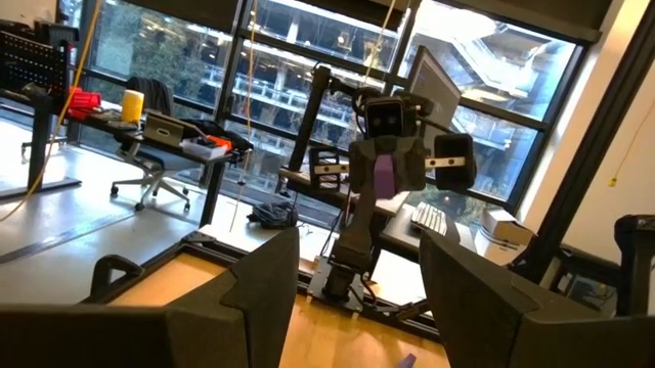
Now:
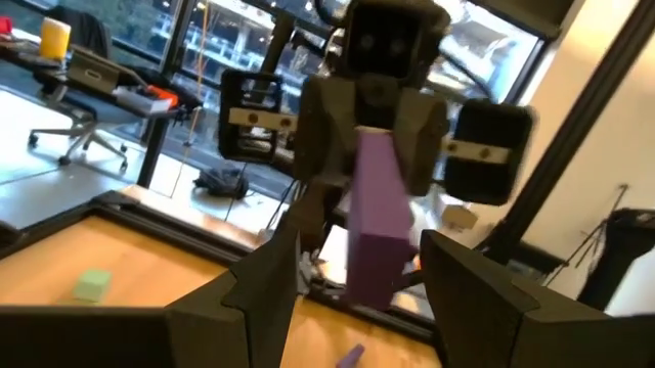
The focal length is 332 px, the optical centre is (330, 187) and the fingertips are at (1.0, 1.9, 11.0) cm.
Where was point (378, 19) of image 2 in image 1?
[380, 109]
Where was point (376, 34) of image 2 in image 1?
[380, 117]
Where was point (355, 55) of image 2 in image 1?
[372, 129]
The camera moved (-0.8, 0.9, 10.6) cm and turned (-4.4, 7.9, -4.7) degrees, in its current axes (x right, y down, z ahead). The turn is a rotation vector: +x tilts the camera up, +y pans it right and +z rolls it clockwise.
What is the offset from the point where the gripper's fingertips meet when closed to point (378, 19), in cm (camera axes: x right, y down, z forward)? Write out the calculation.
Match in image 1: (380, 109)
Lens distortion: small
Corrected for the turn = (380, 109) rotated by (4.4, -7.9, 4.7) degrees = (342, 85)
Shift in y = 85 - 19 = 66 px
Pixels from centre = 85 - 187 = -102 px
Depth = (focal length * move down - pixels from centre * move ahead) / shift = (332 * 0.9 - (-102) * 10.6) / 66 = (298.8 - (-1081.2)) / 66 = 1380 / 66 = 20.9 cm
Right of the camera = (x - centre x) * depth / focal length = (378 - 330) * 20.9 / 332 = 3.0 cm
Down from the camera = (y - centre y) * depth / focal length = (19 - 187) * 20.9 / 332 = -10.6 cm
From the fingertips = (right, down, depth) - fingertips = (3.0, -10.6, 20.9) - (1.0, 1.9, 11.0) = (2.0, -12.5, 9.9) cm
Is that point where the fingertips would close? no
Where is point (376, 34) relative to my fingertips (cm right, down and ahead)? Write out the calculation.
Match in image 1: (380, 117)
Lens distortion: small
Corrected for the turn = (380, 117) rotated by (4.4, -7.9, 4.7) degrees = (341, 93)
Shift in y = 93 - 34 = 59 px
Pixels from centre = 93 - 187 = -94 px
Depth = (focal length * move down - pixels from centre * move ahead) / shift = (332 * 0.9 - (-94) * 10.6) / 59 = (298.8 - (-996.4)) / 59 = 1295.2 / 59 = 22.0 cm
Right of the camera = (x - centre x) * depth / focal length = (376 - 330) * 22.0 / 332 = 3.0 cm
Down from the camera = (y - centre y) * depth / focal length = (34 - 187) * 22.0 / 332 = -10.1 cm
From the fingertips = (right, down, depth) - fingertips = (3.0, -10.1, 22.0) - (1.0, 1.9, 11.0) = (2.0, -12.0, 11.0) cm
Is that point where the fingertips would close? no
